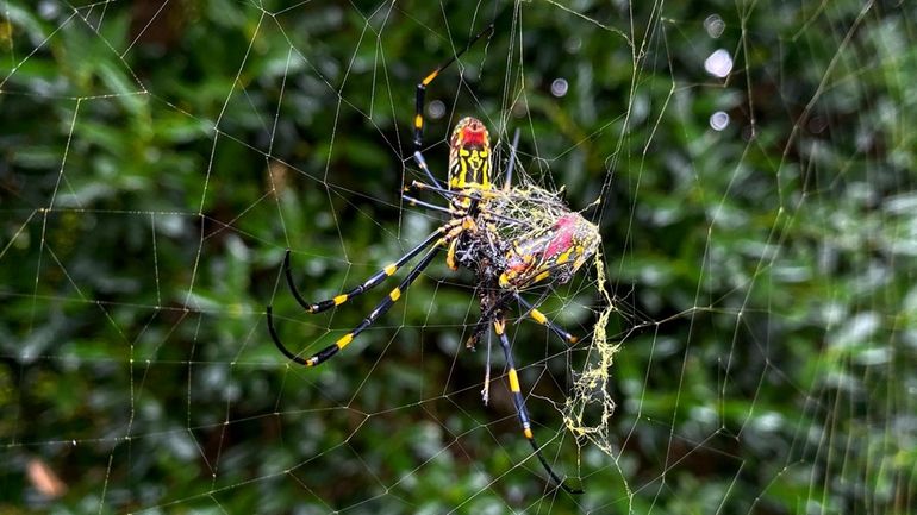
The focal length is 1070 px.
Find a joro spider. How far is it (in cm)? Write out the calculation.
Location: (478, 243)
Edge pixels: (471, 346), (492, 25)
Apparent span = √((492 - 471)² + (346 - 25)²) = 322 px
Actual span ≈ 6.6 cm
Distance = focal length · actual span / apparent span = 1070 · 6.6 / 322 = 21.9 cm
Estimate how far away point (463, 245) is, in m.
0.221
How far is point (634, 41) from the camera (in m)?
0.287
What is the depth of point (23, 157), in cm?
23.0
